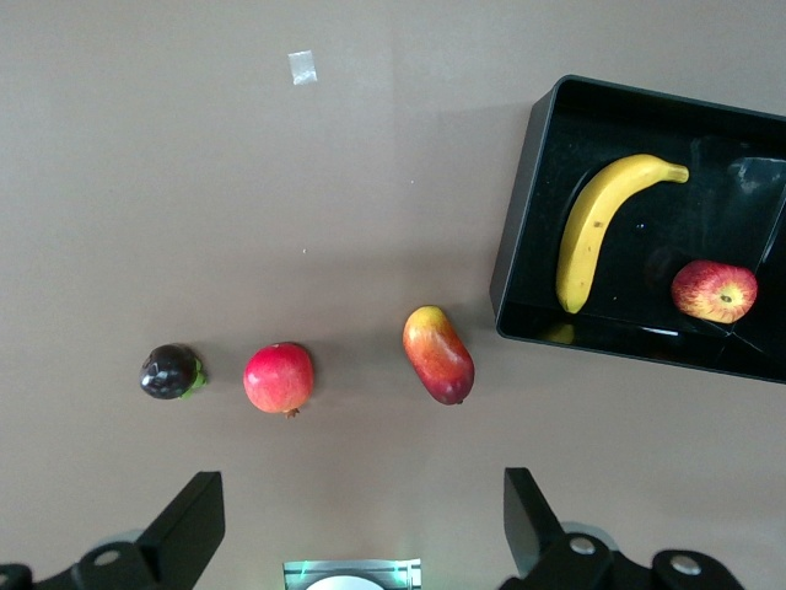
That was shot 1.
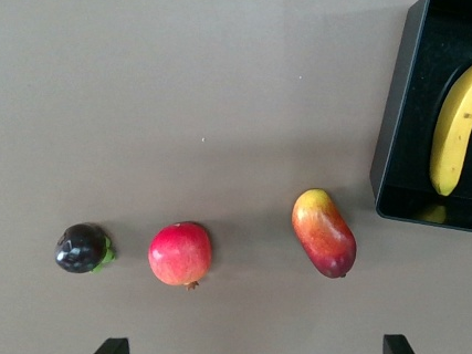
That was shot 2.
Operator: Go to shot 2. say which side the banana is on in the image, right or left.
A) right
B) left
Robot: A
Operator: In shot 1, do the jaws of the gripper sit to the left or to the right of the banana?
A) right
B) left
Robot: B
